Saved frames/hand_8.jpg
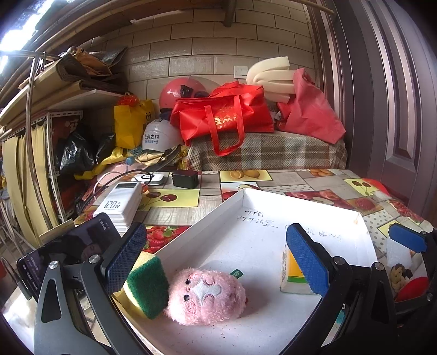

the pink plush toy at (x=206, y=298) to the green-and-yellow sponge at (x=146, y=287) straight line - 51 mm
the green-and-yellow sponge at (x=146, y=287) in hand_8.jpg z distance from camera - 109 mm
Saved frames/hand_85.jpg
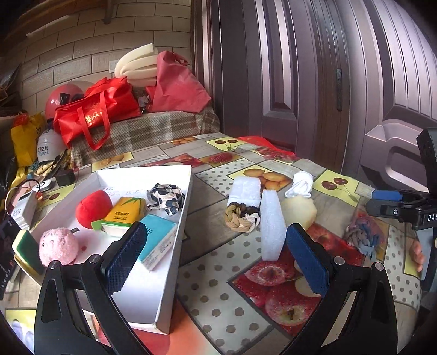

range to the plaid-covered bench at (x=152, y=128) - 696 mm
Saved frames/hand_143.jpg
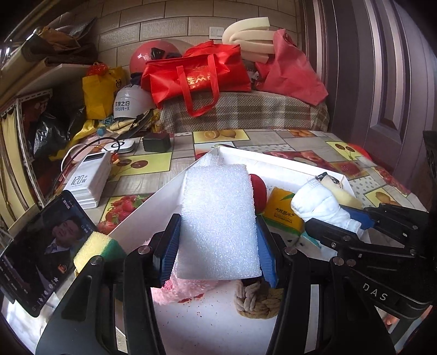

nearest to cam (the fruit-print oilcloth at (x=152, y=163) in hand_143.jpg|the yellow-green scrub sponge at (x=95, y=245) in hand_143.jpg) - the yellow-green scrub sponge
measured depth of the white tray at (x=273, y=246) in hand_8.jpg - 229 mm
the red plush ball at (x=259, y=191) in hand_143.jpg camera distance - 176 mm
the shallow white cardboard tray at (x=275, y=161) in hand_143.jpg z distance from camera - 274 mm
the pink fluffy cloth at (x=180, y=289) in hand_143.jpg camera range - 99 mm
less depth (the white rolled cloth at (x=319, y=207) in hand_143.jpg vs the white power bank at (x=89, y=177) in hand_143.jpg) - the white rolled cloth
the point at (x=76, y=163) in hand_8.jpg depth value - 623 mm
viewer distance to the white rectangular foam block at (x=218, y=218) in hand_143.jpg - 113 mm
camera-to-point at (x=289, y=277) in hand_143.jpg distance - 60 mm
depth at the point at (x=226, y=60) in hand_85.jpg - 726 mm
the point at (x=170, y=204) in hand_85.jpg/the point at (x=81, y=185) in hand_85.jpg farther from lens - the point at (x=81, y=185) in hand_85.jpg
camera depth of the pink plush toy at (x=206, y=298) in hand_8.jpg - 114 mm
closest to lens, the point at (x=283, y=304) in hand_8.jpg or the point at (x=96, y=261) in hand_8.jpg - the point at (x=96, y=261) in hand_8.jpg
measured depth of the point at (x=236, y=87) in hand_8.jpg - 640 mm
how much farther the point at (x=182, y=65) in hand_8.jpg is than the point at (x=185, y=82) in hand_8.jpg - 137 mm
